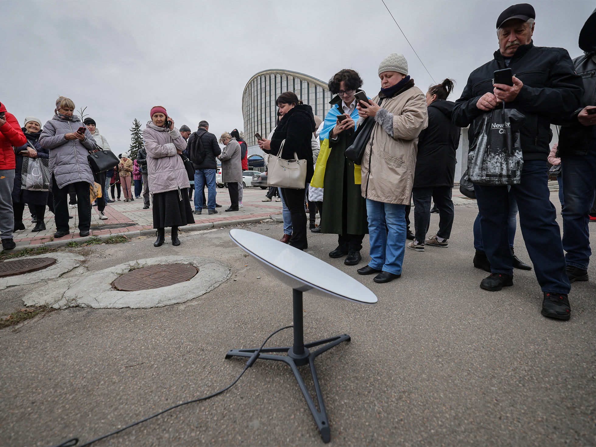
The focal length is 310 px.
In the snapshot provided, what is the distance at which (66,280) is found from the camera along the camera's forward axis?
299 cm

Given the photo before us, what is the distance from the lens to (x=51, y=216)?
23.9ft

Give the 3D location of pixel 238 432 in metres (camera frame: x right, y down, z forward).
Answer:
(-0.24, 0.85, 1.25)

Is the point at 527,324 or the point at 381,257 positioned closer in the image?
the point at 527,324

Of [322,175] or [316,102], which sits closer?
[322,175]

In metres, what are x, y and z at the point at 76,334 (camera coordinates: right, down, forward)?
(-1.47, 0.74, 2.03)

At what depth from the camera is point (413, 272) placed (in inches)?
124

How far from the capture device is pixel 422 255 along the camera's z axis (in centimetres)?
379

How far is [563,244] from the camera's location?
2.99 metres

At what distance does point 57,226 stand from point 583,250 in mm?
6722

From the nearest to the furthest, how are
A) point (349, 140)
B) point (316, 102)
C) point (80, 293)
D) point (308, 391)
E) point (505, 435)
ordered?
point (505, 435), point (308, 391), point (80, 293), point (349, 140), point (316, 102)

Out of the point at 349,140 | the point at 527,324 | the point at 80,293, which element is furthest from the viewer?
the point at 349,140

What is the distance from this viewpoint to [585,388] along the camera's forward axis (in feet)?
4.70

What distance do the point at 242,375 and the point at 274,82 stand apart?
73923mm

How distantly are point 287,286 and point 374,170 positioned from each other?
1376 mm

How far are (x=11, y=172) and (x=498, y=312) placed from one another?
605 cm

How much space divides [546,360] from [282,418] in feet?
4.76

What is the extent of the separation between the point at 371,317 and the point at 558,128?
2471mm

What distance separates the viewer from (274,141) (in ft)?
12.2

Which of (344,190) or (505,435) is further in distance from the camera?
(344,190)

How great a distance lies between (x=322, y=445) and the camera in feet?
3.86

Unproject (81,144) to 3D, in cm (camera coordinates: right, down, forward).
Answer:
(-348, -126, 488)

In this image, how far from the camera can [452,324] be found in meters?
2.07
